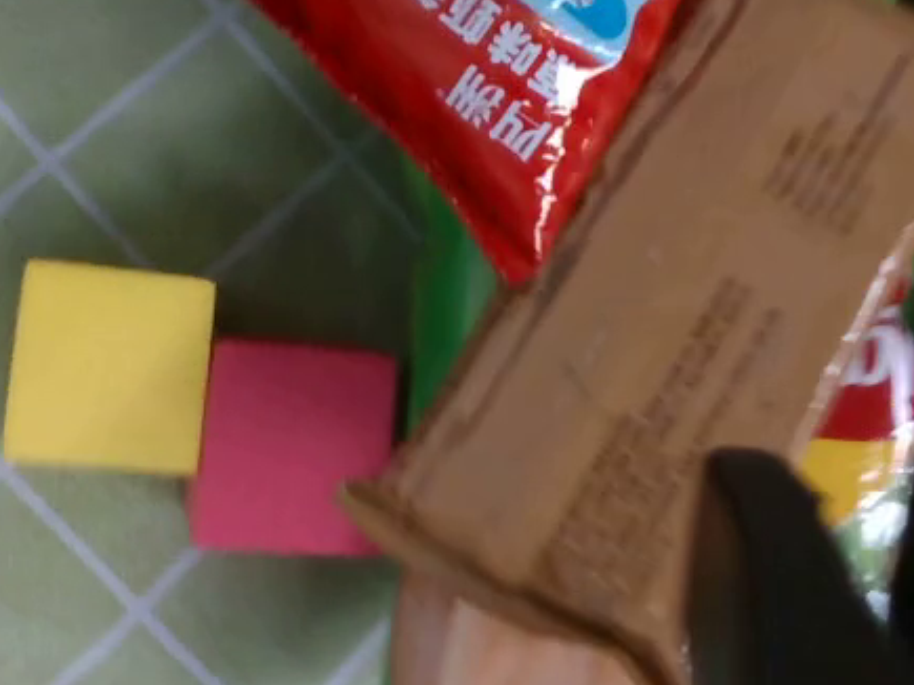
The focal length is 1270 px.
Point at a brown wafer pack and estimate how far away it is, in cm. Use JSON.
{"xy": [694, 354], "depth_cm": 20.2}
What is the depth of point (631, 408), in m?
0.200
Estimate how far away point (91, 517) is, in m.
0.264
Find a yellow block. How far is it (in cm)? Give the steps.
Location: (106, 362)
Endpoints: (98, 470), (120, 269)
Size in pixels = √((120 − 98)² + (470 − 269)²) = 202 px
True size ≈ 3.7 cm
Distance from the camera = focal length × true size ÷ size in pixels = 1270 × 3.7 ÷ 202 = 23.3 cm
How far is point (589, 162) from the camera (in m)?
0.205
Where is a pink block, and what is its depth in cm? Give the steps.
Location: (295, 444)
Endpoints: (281, 552), (301, 345)
Size in pixels = √((301 − 281)² + (552 − 345)²) = 208 px
True size ≈ 3.8 cm
Distance from the camera = focal length × true size ÷ size in pixels = 1270 × 3.8 ÷ 208 = 23.2 cm
